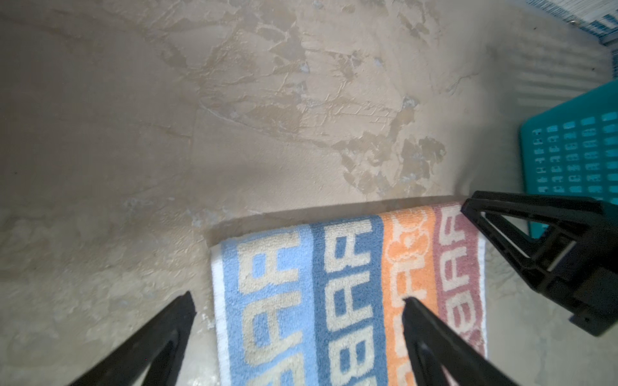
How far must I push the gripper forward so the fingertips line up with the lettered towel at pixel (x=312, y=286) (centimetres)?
5.0 centimetres ahead.
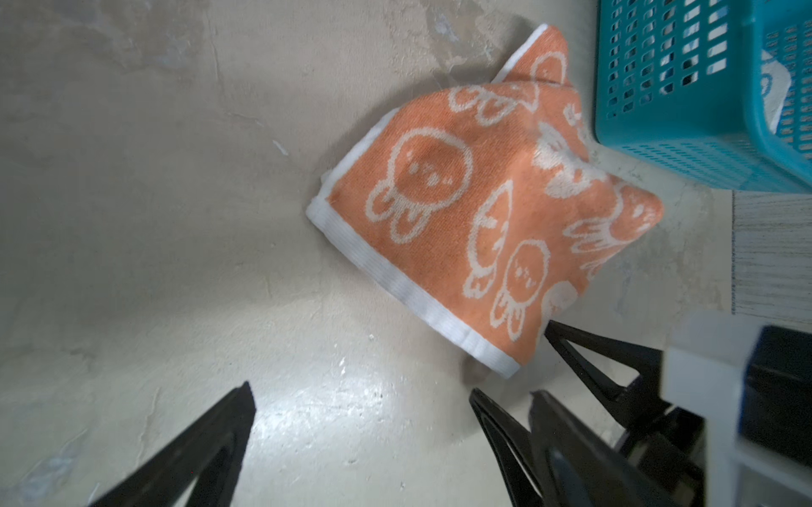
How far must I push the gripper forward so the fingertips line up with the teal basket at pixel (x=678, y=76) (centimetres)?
16.8 centimetres ahead.
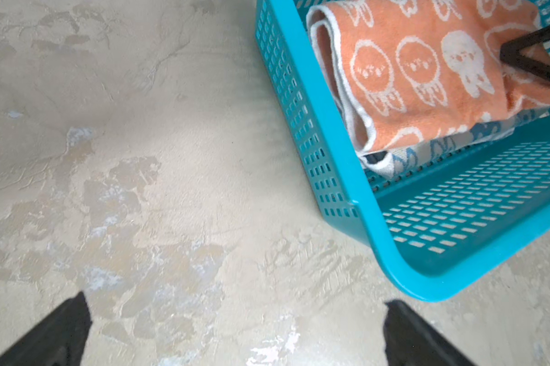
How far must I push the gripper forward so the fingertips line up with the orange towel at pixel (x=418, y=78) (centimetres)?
21.1 centimetres ahead.
